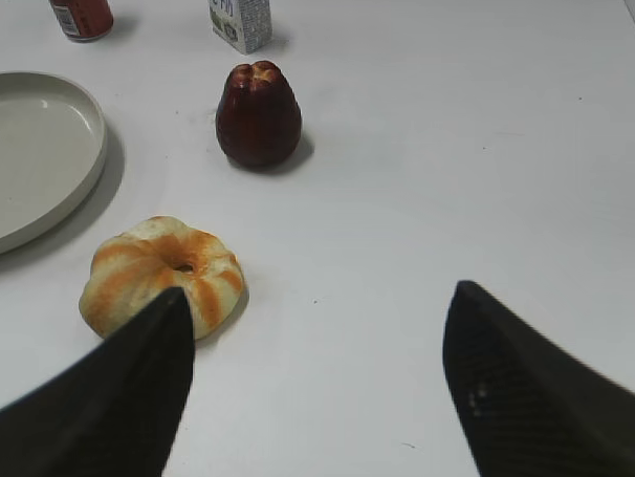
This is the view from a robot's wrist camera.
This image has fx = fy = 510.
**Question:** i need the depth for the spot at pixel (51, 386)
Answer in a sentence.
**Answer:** The camera sees the spot at pixel (51, 386) at a depth of 7.9 cm.

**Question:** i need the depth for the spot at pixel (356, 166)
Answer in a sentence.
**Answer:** The camera sees the spot at pixel (356, 166) at a depth of 44.7 cm.

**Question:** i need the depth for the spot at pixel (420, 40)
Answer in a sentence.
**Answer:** The camera sees the spot at pixel (420, 40) at a depth of 54.6 cm.

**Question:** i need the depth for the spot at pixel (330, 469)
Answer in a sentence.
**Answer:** The camera sees the spot at pixel (330, 469) at a depth of 30.7 cm.

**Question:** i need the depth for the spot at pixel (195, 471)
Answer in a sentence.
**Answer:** The camera sees the spot at pixel (195, 471) at a depth of 30.9 cm.

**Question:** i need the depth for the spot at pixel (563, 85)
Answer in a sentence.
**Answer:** The camera sees the spot at pixel (563, 85) at a depth of 49.1 cm.

